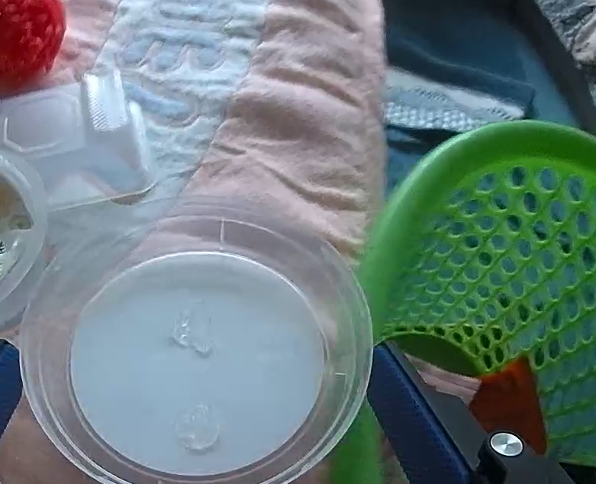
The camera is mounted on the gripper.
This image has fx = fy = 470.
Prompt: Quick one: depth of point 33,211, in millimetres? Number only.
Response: 137

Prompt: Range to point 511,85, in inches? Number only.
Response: 30.4

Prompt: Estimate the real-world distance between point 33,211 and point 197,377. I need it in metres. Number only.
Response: 0.076

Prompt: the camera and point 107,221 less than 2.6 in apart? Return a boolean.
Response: False

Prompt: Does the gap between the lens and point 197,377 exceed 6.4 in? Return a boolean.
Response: False

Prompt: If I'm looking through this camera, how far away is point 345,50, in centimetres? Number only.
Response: 24.7

